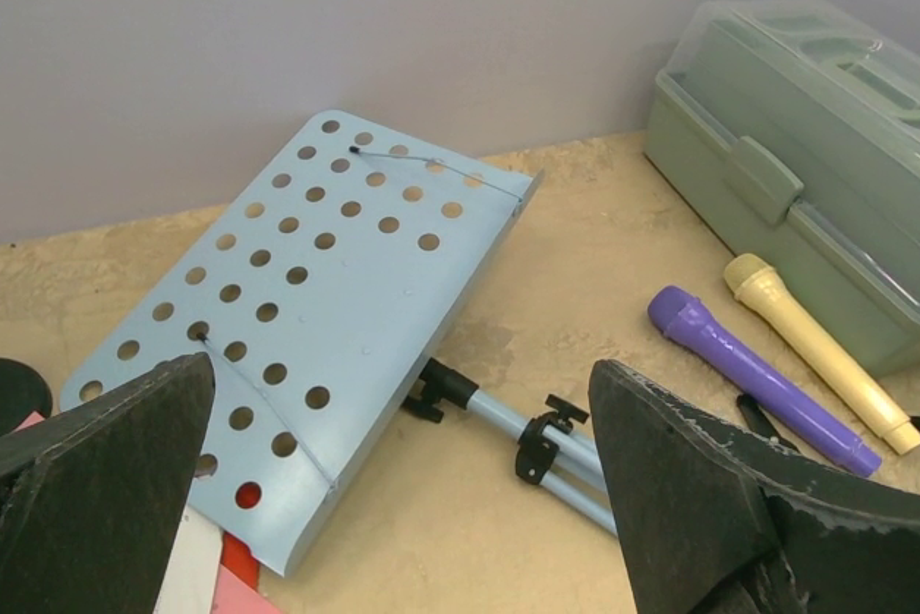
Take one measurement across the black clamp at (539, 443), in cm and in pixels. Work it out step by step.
Physical size ~ 7.1 cm
Endpoints: (517, 474), (571, 403)
Size in the image = sqrt((571 - 517)**2 + (474 - 403)**2) = 89 px
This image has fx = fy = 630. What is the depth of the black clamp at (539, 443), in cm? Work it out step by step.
Depth = focal length * physical size / size in the image = 630 * 7.1 / 89 = 50.3 cm
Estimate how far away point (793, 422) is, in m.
0.569
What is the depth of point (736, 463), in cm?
8.4
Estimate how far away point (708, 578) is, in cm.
8.6
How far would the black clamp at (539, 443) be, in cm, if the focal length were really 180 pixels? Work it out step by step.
Depth = focal length * physical size / size in the image = 180 * 7.1 / 89 = 14.4 cm
